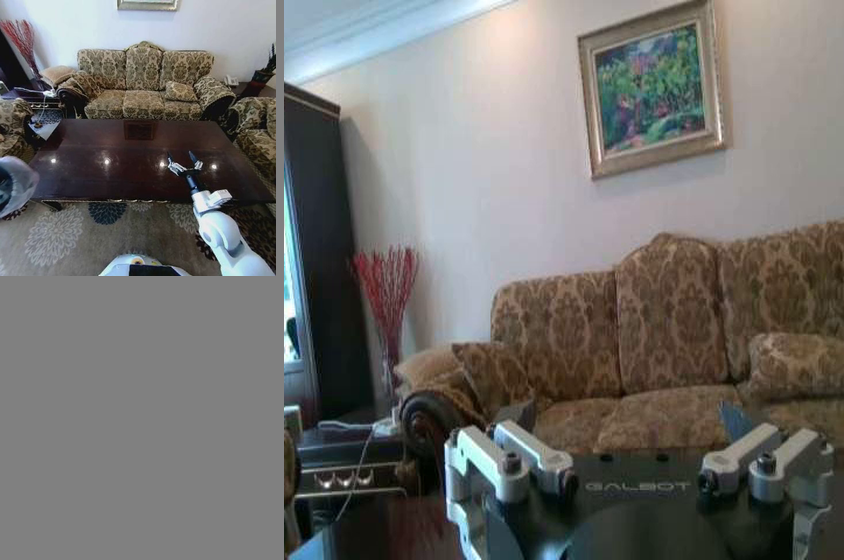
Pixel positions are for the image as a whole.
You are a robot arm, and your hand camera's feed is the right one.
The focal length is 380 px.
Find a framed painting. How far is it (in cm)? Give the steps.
Position in the image: (652, 84)
Edges: (583, 95), (722, 81)
Span in the image = √((722 - 583)² + (95 - 81)²) = 140 px
Actual span ≈ 80.0 cm
Depth = focal length × actual span / span in the image = 380 × 80.0 / 140 = 217.1 cm
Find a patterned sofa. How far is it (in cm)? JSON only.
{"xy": [695, 340], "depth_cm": 187.2}
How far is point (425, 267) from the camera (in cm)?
260.1
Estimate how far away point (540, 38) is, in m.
2.357
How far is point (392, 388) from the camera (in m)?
2.450
